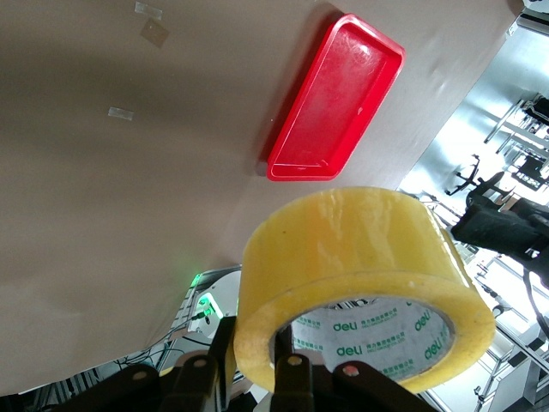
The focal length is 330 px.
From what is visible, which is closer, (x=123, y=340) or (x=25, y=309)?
(x=25, y=309)

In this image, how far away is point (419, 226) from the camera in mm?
129

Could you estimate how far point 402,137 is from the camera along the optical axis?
1047 millimetres

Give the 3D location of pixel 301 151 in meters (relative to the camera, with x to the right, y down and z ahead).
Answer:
(0.055, -0.131, 0.752)

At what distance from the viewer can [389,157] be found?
3.536ft

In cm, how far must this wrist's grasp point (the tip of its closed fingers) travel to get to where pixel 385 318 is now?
7.4

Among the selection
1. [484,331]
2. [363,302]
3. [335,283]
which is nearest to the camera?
[335,283]

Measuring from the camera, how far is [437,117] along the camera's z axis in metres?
1.114

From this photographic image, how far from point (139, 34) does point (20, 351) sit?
59.9cm

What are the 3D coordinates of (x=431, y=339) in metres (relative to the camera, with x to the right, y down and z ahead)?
(0.073, 0.062, 0.157)

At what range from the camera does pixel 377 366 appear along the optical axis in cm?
17.3

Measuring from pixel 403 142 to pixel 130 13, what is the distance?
0.907 meters

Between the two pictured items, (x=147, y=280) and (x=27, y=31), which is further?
(x=147, y=280)

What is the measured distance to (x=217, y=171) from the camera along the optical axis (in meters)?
0.629

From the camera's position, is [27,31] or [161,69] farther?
[161,69]

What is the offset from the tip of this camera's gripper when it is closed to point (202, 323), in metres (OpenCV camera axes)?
(-0.192, 0.242, 0.726)

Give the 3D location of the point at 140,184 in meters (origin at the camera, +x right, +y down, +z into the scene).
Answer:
(-0.222, -0.041, 0.536)

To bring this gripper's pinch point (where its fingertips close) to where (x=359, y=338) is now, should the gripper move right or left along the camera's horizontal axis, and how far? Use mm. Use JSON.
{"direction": "right", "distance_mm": 57}

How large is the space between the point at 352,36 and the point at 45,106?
0.519 meters

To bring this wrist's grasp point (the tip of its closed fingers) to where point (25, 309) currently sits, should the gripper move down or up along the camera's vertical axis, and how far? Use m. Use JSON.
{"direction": "down", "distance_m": 0.104}

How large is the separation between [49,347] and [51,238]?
293mm

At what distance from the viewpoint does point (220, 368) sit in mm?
125

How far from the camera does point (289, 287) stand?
0.379 feet

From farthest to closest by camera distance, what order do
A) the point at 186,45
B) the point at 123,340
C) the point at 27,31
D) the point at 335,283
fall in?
the point at 123,340 → the point at 186,45 → the point at 27,31 → the point at 335,283

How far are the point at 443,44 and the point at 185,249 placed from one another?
0.812 metres

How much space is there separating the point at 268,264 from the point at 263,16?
467mm

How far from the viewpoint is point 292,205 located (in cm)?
14.4
